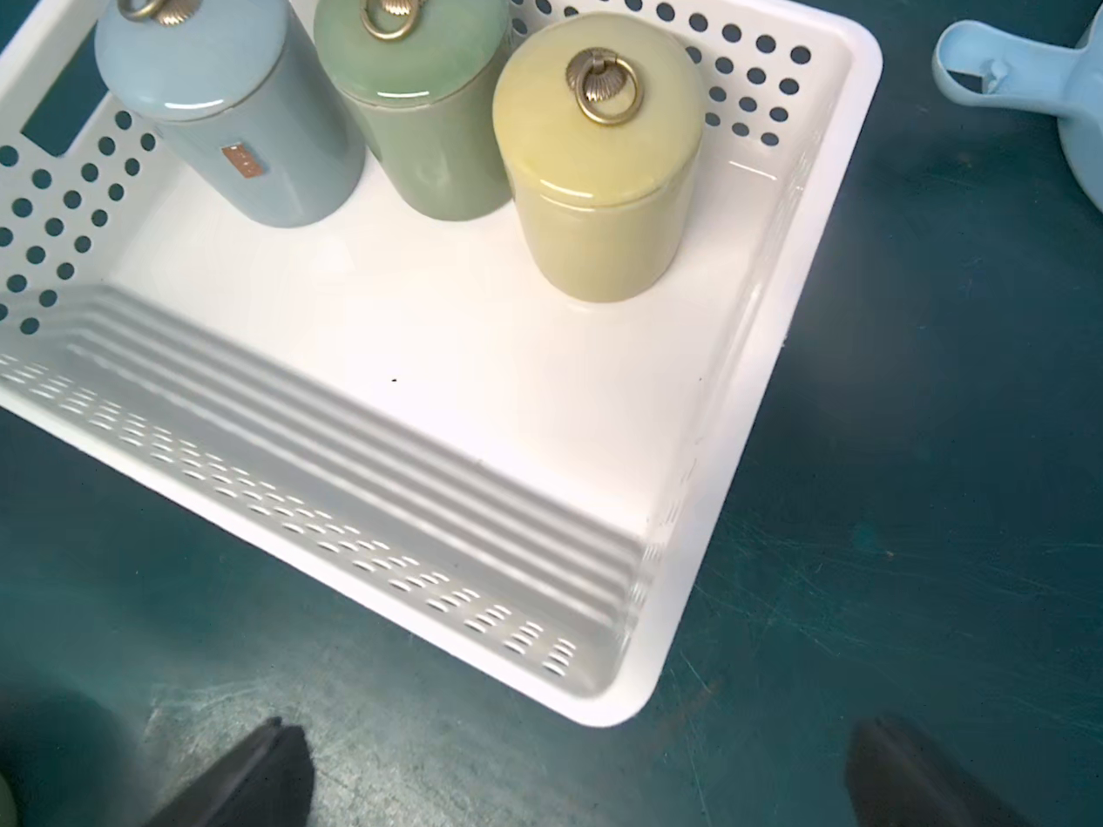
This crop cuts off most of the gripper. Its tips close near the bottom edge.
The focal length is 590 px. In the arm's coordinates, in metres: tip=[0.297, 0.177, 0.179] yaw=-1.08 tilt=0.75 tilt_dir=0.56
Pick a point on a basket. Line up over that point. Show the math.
Basket: pixel (466, 442)
Spot straight below the gripper: (587, 698)
Gap right in the picture ~ -0.061 m
Gap up in the picture ~ 0.098 m
Picture right, in the arm's axes = (cos(yaw), sin(yaw)) = (cos(-1.08), sin(-1.08)) = (0.471, -0.882)
Picture up, in the arm's axes = (-sin(yaw), cos(yaw)) = (0.882, 0.471)
Move = gap right * picture right + gap up * picture up = -0.061 * (0.471, -0.882) + 0.098 * (0.882, 0.471) = (0.058, 0.100) m
Target = tip + move = (0.297, 0.177) + (0.058, 0.100) = (0.355, 0.277) m
Length of the move = sqrt(0.058**2 + 0.100**2) = 0.116 m
Lined up to begin with (within 0.02 m)? 0.116 >= 0.02, so no
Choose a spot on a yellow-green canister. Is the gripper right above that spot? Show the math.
Yellow-green canister: pixel (414, 10)
Spot straight below the gripper: (587, 698)
Gap right in the picture ~ -0.067 m
Gap up in the picture ~ 0.230 m
Picture right, in the arm's axes = (cos(yaw), sin(yaw)) = (cos(-1.08), sin(-1.08)) = (0.471, -0.882)
Picture up, in the arm's axes = (-sin(yaw), cos(yaw)) = (0.882, 0.471)
Move = gap right * picture right + gap up * picture up = -0.067 * (0.471, -0.882) + 0.230 * (0.882, 0.471) = (0.171, 0.167) m
Target = tip + move = (0.297, 0.177) + (0.171, 0.167) = (0.468, 0.344) m
Length of the move = sqrt(0.171**2 + 0.167**2) = 0.239 m
Lined up (within 0.02 m)? 0.239 >= 0.02, so no
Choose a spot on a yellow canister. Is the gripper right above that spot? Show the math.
Yellow canister: pixel (599, 104)
Spot straight below the gripper: (587, 698)
Gap right in the picture ~ 0.005 m
Gap up in the picture ~ 0.189 m
Picture right, in the arm's axes = (cos(yaw), sin(yaw)) = (cos(-1.08), sin(-1.08)) = (0.471, -0.882)
Picture up, in the arm's axes = (-sin(yaw), cos(yaw)) = (0.882, 0.471)
Move = gap right * picture right + gap up * picture up = 0.005 * (0.471, -0.882) + 0.189 * (0.882, 0.471) = (0.169, 0.085) m
Target = tip + move = (0.297, 0.177) + (0.169, 0.085) = (0.466, 0.262) m
Length of the move = sqrt(0.169**2 + 0.085**2) = 0.189 m
Lined up (within 0.02 m)? 0.189 >= 0.02, so no
